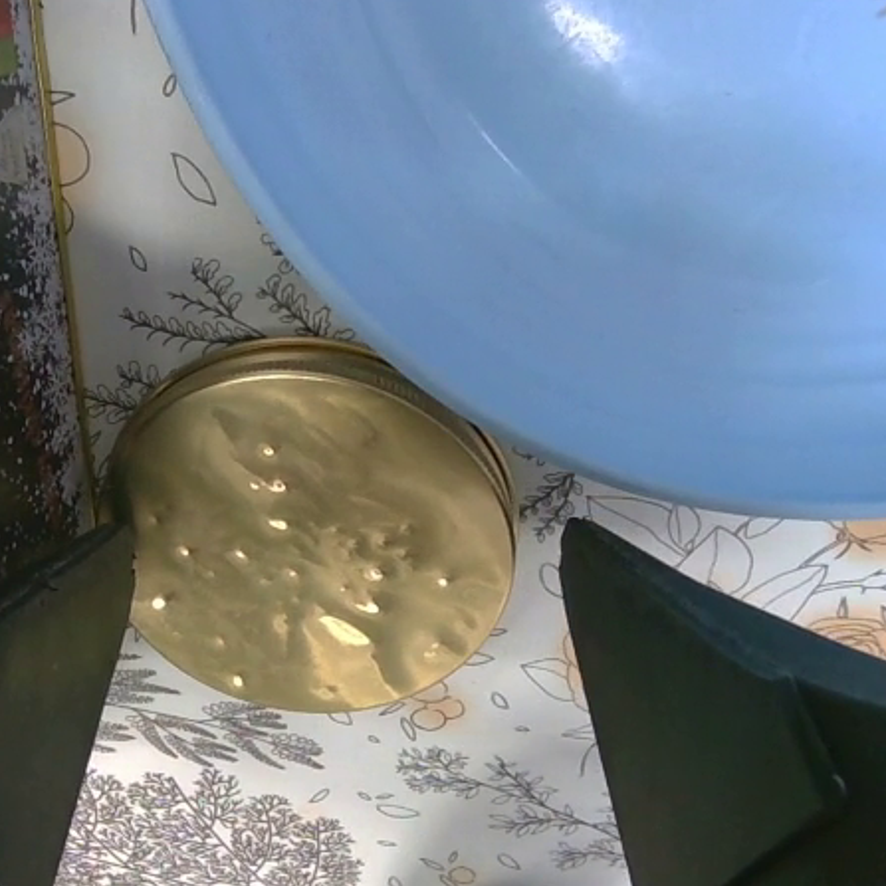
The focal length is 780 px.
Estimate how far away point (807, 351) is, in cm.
12.7
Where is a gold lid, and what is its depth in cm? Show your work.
Location: (320, 518)
Endpoints: (131, 525), (514, 525)
Size in pixels = 514 - 131 = 383 px
Real size: about 6.9 cm
Distance from the camera = focal length * real size / size in pixels = 780 * 6.9 / 383 = 14.1 cm
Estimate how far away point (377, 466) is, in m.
0.133
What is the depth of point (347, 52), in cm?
11.4
